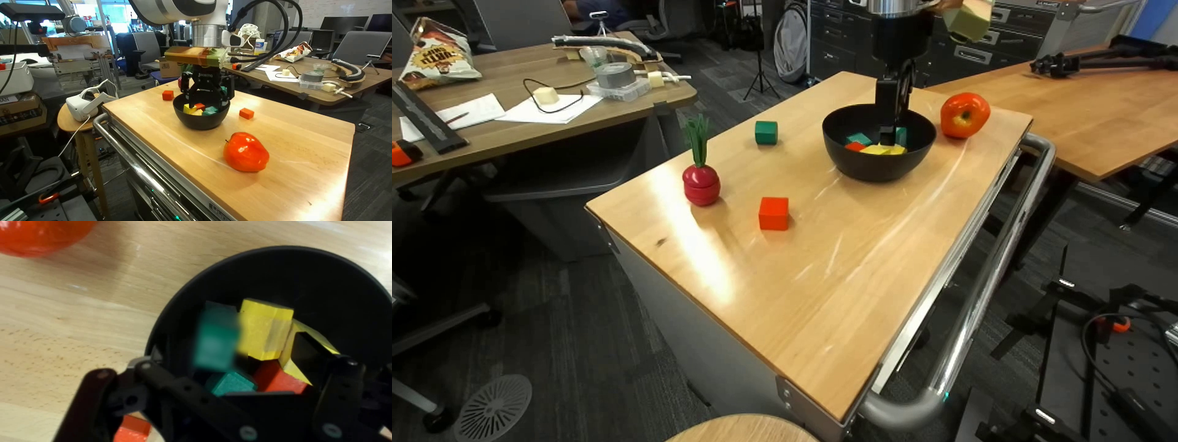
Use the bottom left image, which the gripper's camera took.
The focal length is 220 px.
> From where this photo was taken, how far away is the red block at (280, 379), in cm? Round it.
18
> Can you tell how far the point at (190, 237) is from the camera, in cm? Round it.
18
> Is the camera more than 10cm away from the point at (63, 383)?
Yes
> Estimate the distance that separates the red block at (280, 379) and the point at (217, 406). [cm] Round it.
12
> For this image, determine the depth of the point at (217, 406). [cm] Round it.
8
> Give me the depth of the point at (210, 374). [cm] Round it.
21
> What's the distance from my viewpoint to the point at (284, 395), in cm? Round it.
10
